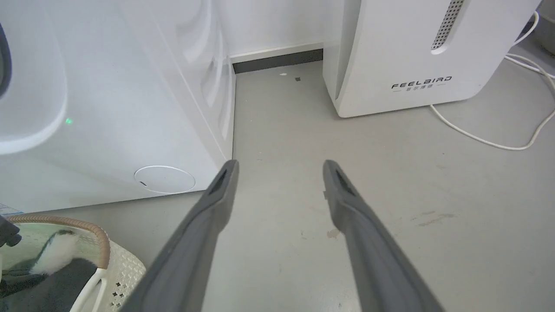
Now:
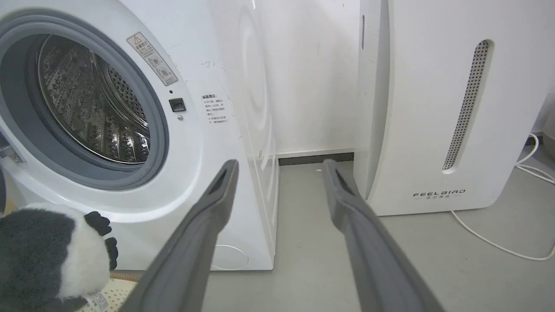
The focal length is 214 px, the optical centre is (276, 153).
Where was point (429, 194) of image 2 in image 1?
[410, 84]
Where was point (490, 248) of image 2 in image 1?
[469, 141]
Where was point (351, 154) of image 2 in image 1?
[320, 51]
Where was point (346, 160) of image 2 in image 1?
[315, 60]
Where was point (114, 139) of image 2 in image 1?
out of view
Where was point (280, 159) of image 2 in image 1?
[235, 64]
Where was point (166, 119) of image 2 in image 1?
out of view
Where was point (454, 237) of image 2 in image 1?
[432, 133]
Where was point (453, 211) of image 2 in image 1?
[433, 105]
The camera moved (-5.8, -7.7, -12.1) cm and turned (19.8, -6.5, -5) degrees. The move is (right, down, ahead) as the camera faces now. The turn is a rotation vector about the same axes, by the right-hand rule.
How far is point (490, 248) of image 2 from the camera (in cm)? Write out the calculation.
In image 1: (469, 141)
Lens distortion: too large to triangulate
Estimated depth: about 53.7 cm
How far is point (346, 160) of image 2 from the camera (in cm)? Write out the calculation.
In image 1: (315, 60)
Lens distortion: small
Corrected for the turn = (315, 60) rotated by (-19.8, 6.5, 5) degrees = (341, 142)
Disparity in y = 142 - 160 = -18 px
Pixels from centre = 142 - 153 = -11 px
Depth = (focal length * move down - pixels from centre * move ahead) / disparity = (214 * (-7.7) - (-11) * (-12.1)) / (-18) = (-1647.8 - 133.1) / (-18) = -1780.9 / (-18) = 98.9 cm
